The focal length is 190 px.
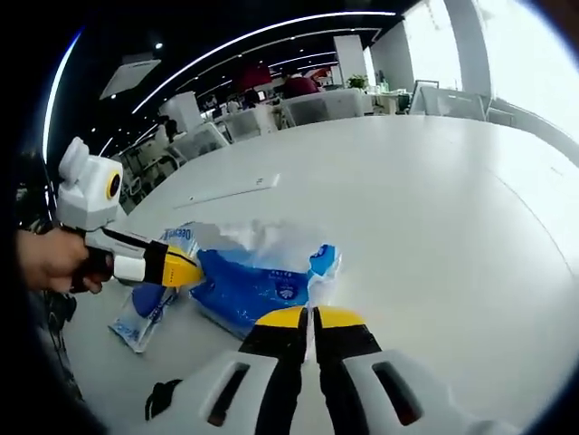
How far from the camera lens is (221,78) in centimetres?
358.1

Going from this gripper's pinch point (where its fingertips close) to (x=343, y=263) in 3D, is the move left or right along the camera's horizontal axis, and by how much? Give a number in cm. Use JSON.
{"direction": "right", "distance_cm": 2.9}

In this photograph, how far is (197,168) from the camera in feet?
2.45

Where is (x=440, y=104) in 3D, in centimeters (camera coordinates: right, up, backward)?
(85.2, 73.6, -81.9)

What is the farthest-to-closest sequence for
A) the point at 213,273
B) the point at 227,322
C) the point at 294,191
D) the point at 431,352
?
the point at 294,191
the point at 213,273
the point at 227,322
the point at 431,352

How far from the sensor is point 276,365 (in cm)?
5.4

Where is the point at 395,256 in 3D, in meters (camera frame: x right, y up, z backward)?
(0.098, -0.038, -0.189)

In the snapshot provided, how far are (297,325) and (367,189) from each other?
0.26 metres

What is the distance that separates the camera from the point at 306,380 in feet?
0.37

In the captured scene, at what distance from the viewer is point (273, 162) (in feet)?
1.65

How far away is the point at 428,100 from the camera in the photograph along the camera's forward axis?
2.708 feet

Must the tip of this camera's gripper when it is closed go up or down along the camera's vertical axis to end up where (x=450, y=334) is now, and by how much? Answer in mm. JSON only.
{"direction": "down", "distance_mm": 43}

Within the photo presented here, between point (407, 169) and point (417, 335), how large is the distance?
30.6 centimetres

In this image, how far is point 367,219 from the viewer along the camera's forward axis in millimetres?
244

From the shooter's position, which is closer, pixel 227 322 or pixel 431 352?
pixel 431 352

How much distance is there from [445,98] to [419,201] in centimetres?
117.7

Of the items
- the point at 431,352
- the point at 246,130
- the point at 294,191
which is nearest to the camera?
the point at 431,352

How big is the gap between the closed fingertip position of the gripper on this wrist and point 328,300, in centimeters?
4.5

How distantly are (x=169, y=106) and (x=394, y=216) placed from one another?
5.30 m

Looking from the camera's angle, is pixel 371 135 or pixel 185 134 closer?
pixel 371 135

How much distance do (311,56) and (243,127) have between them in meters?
3.69

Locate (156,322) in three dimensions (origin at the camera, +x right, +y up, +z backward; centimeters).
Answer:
(-19.5, -13.3, -16.7)

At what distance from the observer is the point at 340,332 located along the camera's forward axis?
0.250ft

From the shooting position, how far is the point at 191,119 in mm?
3504

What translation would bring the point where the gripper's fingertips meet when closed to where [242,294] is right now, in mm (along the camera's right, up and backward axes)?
(-64, -7, -20)

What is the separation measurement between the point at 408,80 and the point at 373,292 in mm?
4341

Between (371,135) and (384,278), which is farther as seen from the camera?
(371,135)
